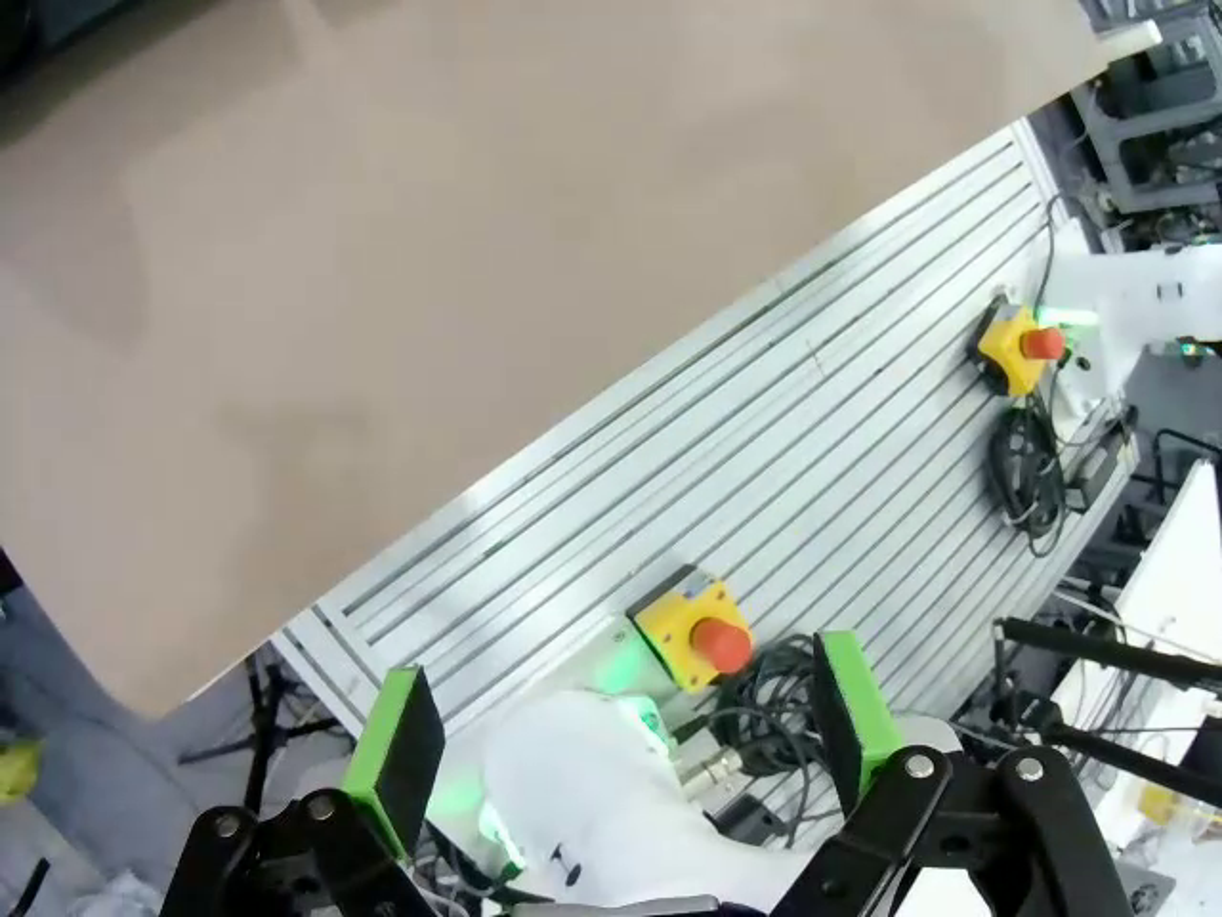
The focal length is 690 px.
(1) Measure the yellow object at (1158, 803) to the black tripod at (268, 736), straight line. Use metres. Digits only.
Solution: 1.407
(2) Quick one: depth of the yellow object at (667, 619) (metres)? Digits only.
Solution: 0.549
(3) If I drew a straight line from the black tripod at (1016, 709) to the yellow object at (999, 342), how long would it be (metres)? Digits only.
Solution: 0.432
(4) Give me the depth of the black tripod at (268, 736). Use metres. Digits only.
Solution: 0.833
